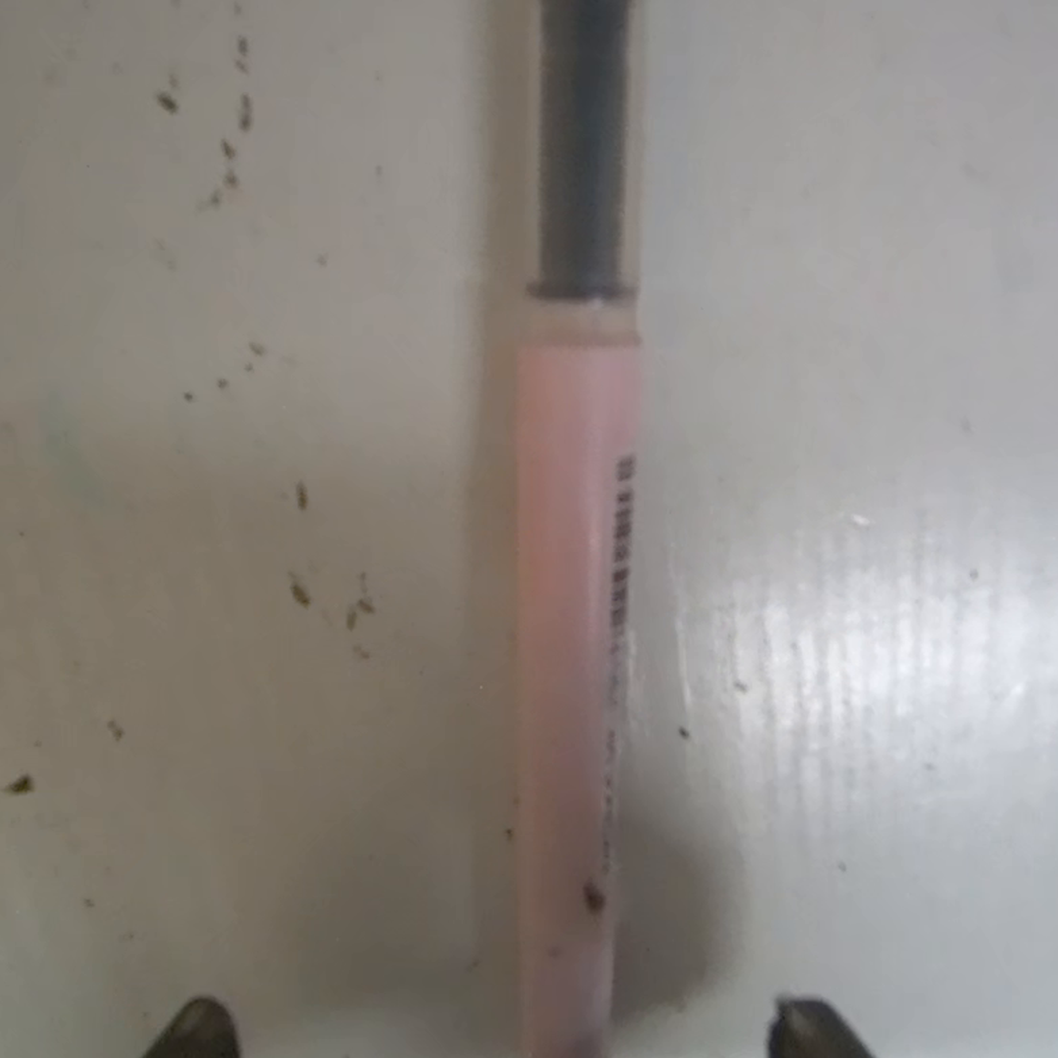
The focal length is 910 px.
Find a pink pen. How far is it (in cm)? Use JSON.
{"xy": [581, 347], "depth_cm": 8.8}
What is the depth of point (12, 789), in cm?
10.0
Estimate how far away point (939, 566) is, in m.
0.096
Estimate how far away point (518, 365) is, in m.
0.090
